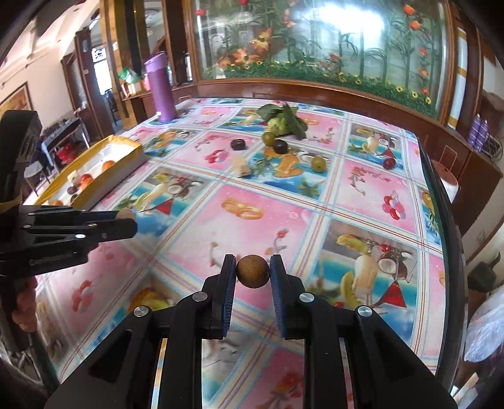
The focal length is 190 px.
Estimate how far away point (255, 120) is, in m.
0.434
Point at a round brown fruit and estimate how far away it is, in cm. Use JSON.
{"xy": [252, 269], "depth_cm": 11.1}
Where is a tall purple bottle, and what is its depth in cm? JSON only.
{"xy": [154, 65], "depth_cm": 38.1}
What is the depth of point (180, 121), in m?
0.494
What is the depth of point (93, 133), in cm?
277.9
